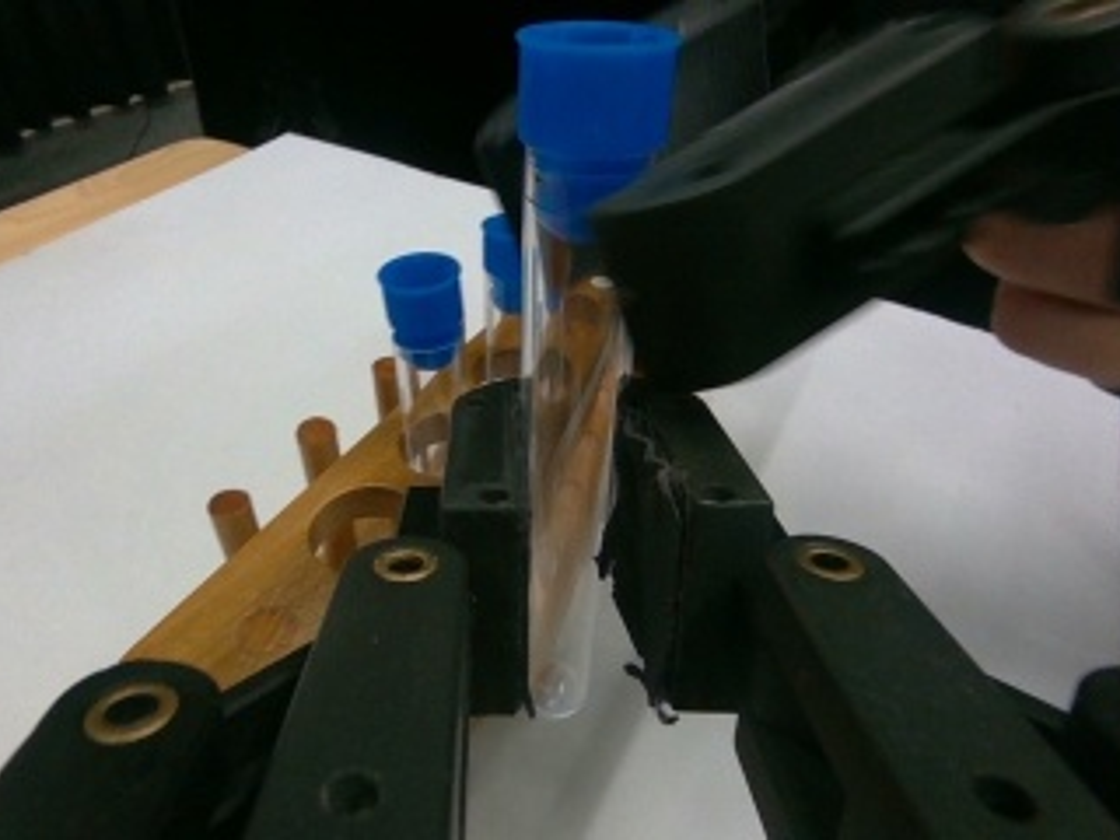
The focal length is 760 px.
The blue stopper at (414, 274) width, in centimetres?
Close to 1.4 cm.

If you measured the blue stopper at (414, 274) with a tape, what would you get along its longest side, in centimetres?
Approximately 2.3 cm.

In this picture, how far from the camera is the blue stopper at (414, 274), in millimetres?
Somewhere near 149 mm.

